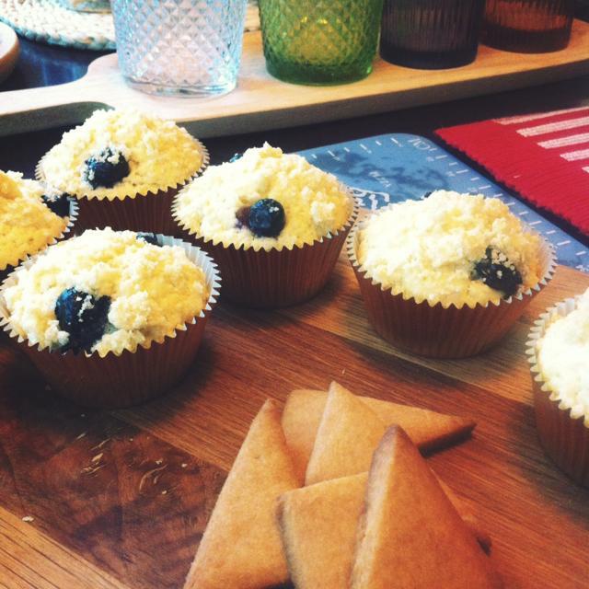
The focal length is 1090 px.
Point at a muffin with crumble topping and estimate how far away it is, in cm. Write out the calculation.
Pixel: (447, 271)
Endpoints: (357, 277), (552, 266)
Span in the image = √((552 − 357)² + (277 − 266)²) = 195 px
Real span ≈ 7.0 cm
Depth = focal length × real span ÷ span in the image = 1090 × 7.0 ÷ 195 = 39.1 cm
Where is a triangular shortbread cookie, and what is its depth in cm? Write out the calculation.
Pixel: (387, 411)
Endpoints: (282, 422), (474, 424)
Span in the image = √((474 − 282)² + (424 − 422)²) = 192 px
Real span ≈ 6.3 cm
Depth = focal length × real span ÷ span in the image = 1090 × 6.3 ÷ 192 = 35.8 cm
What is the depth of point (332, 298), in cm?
43.2
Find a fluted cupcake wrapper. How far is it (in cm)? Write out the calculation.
Pixel: (439, 318)
Endpoints: (367, 311), (518, 317)
Span in the image = √((518 − 367)² + (317 − 311)²) = 151 px
Real span ≈ 5.4 cm
Depth = focal length × real span ÷ span in the image = 1090 × 5.4 ÷ 151 = 39.0 cm
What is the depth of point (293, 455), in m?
0.35
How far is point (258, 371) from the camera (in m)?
0.40
